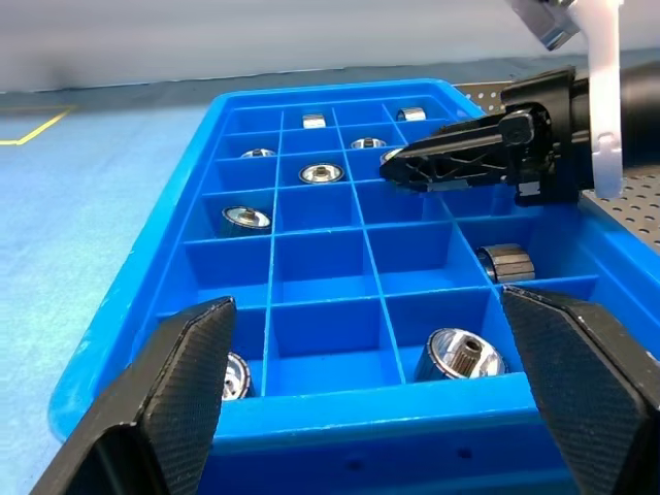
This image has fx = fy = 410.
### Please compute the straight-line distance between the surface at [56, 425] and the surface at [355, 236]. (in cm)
16.0

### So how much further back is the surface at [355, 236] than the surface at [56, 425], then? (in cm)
11.5

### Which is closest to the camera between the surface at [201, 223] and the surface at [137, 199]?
surface at [201, 223]

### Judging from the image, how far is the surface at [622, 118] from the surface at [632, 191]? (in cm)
19.5

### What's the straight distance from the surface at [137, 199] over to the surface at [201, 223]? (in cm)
14.8

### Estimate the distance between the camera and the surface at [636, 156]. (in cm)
17.0

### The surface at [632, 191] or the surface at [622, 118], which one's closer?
surface at [622, 118]

